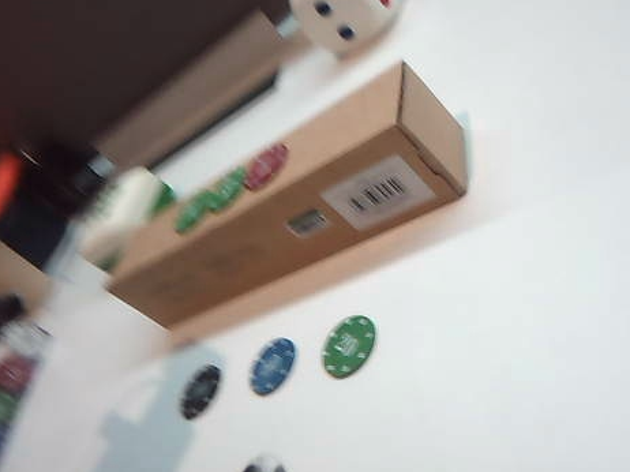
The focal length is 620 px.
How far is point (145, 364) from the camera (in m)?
0.522
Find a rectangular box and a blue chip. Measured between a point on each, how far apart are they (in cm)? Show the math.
Rectangular box: pixel (377, 160), depth ≈ 35.8 cm
Blue chip: pixel (274, 363), depth ≈ 39.7 cm
Offset in the image plane ≈ 14.1 cm
Depth offset = 39.7 - 35.8 = 3.9 cm
Total distance = √(offset in the image plane² + depth offset²) = √(14.1² + 3.9²) = 14.6 cm
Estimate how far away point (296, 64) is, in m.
0.704
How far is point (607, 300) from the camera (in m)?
0.265
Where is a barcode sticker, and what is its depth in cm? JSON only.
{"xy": [386, 190], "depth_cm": 37.4}
